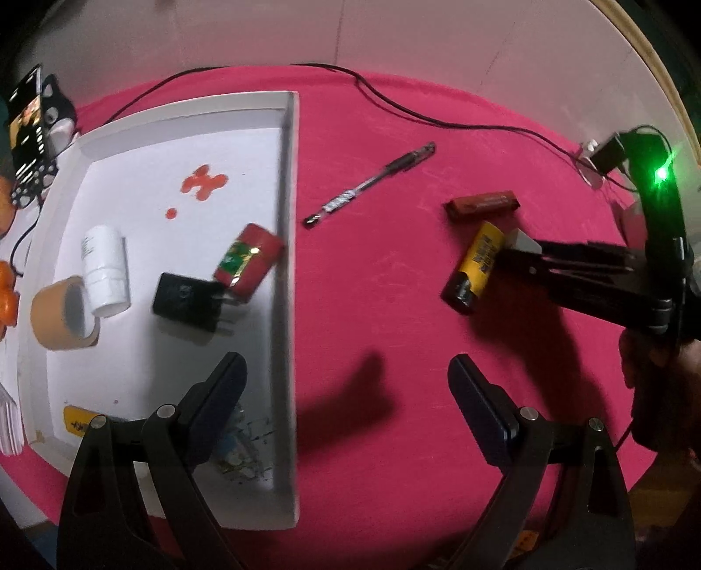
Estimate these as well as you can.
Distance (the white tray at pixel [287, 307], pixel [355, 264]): 7 cm
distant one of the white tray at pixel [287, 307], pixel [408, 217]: Pixel [408, 217]
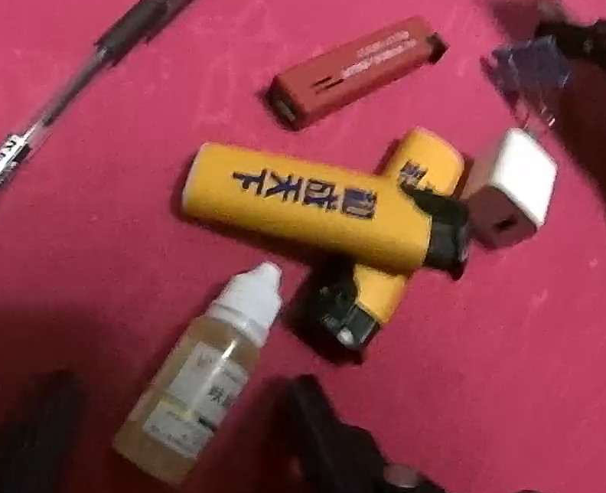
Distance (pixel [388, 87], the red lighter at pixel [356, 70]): 2 cm
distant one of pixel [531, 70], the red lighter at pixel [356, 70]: Pixel [531, 70]
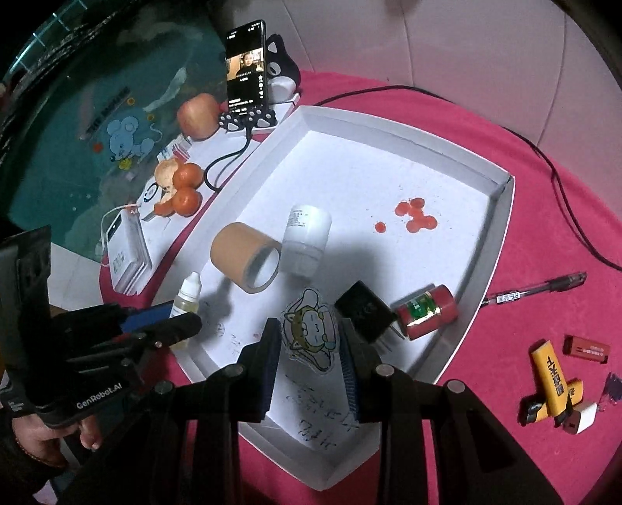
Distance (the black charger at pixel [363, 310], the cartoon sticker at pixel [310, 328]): 6 cm
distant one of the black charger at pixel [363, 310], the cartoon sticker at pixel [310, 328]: The black charger
